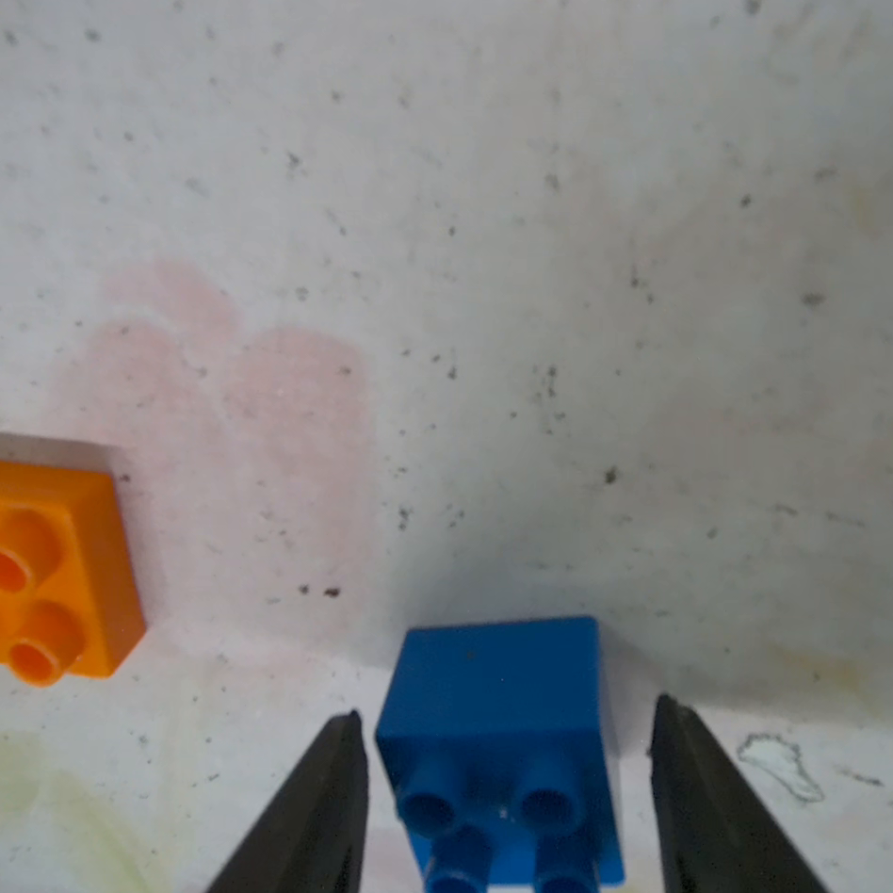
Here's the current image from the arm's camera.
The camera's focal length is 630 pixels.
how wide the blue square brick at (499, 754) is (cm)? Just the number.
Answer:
2.9
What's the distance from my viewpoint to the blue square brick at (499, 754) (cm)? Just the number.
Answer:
8.4
